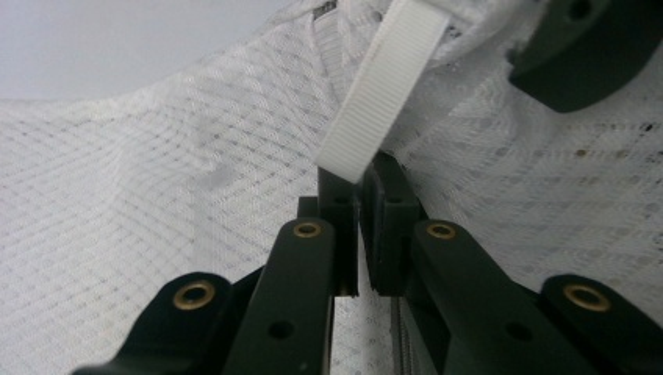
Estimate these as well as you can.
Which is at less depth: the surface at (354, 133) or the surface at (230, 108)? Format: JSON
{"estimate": "surface at (354, 133)"}
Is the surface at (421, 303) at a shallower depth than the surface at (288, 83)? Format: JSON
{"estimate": true}
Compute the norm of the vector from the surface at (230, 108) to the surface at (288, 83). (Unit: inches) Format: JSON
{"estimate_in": 1.3}
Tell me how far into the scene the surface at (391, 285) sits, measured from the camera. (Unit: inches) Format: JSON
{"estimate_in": 3.4}
